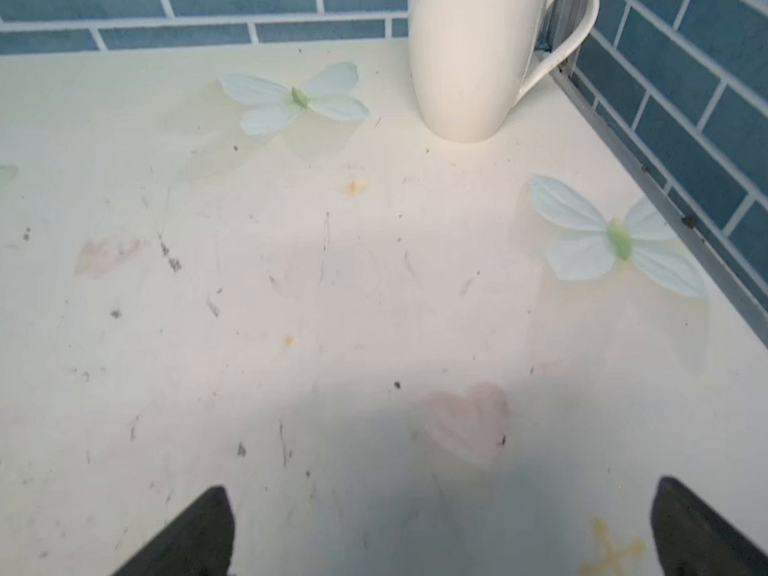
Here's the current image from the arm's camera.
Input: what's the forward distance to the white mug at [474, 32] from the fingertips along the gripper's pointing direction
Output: Around 0.21 m forward.
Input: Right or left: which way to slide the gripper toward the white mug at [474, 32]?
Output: Should be right.
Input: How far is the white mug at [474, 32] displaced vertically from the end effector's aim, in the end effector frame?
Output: Shift 0.09 m up to line up.
